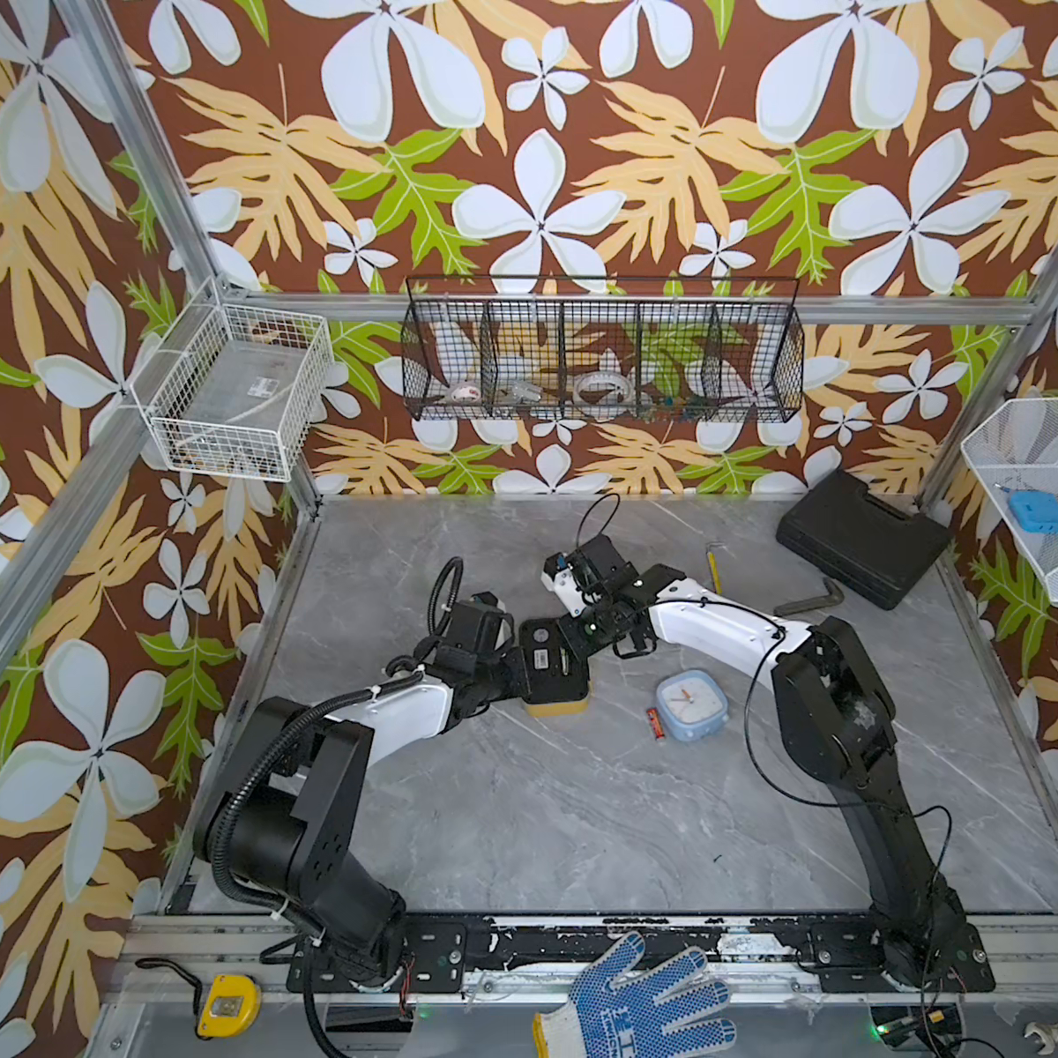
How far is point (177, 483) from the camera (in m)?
0.870
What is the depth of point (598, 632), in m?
0.851
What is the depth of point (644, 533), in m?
1.189
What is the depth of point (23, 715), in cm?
61.5
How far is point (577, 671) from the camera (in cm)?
96.2
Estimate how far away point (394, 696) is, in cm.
60.2
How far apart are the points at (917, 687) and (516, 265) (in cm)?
86.5
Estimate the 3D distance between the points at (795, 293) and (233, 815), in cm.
90.6
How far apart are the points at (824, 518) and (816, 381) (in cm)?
23.4
